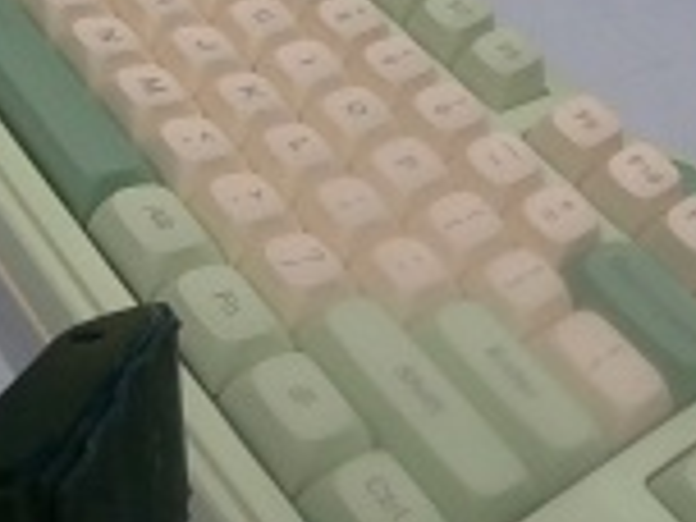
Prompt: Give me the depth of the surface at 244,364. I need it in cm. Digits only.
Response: 17.3

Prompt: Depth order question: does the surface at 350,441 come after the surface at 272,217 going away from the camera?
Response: no

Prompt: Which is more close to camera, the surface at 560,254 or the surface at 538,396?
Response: surface at 538,396

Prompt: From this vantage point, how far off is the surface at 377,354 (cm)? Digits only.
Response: 17.7

